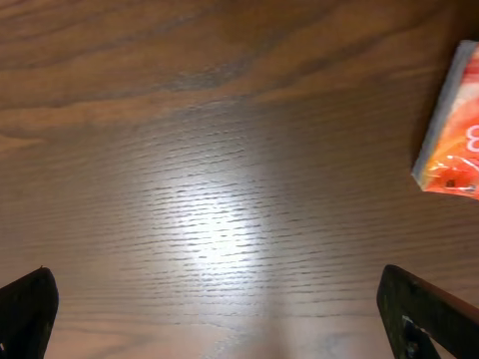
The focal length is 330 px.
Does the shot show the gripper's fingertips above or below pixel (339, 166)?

below

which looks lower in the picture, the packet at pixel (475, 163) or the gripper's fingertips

the gripper's fingertips

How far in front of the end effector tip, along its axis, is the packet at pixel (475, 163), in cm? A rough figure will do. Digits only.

6

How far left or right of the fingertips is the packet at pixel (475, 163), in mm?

right: 120

